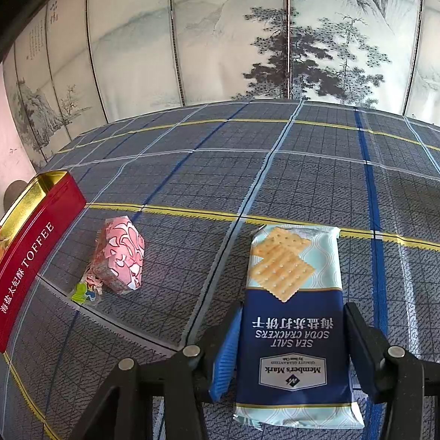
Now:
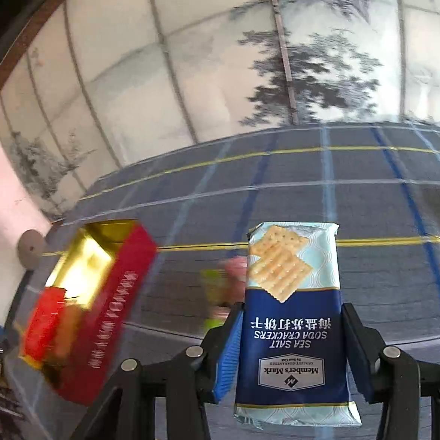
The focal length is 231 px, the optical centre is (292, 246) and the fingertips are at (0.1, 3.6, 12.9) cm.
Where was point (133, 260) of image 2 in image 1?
[58, 212]
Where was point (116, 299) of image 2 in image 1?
[34, 248]
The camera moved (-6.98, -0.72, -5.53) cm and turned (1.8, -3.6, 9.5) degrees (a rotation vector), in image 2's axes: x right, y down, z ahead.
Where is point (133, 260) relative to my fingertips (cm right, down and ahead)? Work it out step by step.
In image 1: (58, 212)
Lens distortion: too large to triangulate
Estimated depth ~ 22.0 cm
Right of the camera ~ -18.4 cm
Down from the camera ~ 1.7 cm
From the fingertips = (right, down, depth) - fingertips = (-18.4, 1.7, 22.0) - (0.1, 3.6, 12.9) = (-18.5, -1.9, 9.1) cm
Would the fingertips close on that exact spot? no
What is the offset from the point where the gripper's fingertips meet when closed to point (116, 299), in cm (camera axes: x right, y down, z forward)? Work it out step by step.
In image 1: (34, 248)
Lens distortion: too large to triangulate
Estimated depth ~ 19.1 cm
Right of the camera ~ -18.9 cm
Down from the camera ~ 5.7 cm
From the fingertips = (right, down, depth) - fingertips = (-18.9, 5.7, 19.1) - (0.1, 3.6, 12.9) = (-19.0, 2.1, 6.2) cm
Would the fingertips close on that exact spot? no
